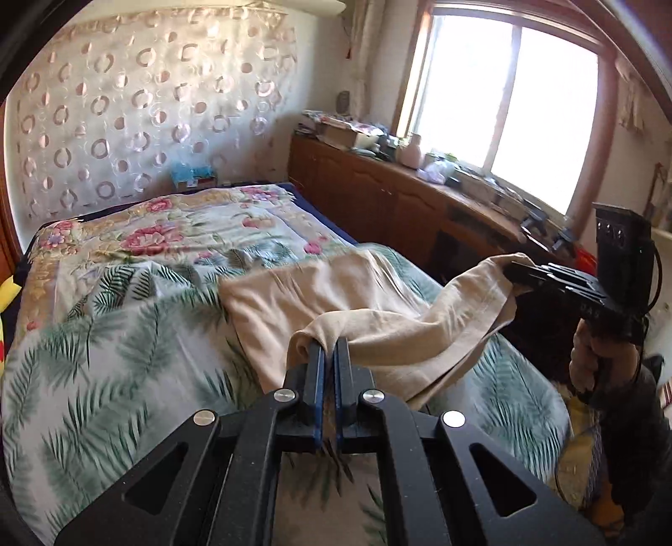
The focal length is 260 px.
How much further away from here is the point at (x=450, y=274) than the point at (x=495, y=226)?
1.3 feet.
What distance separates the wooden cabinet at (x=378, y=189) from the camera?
4.8 feet.
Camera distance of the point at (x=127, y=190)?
4.4 feet.
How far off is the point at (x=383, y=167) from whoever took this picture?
4.6 feet.
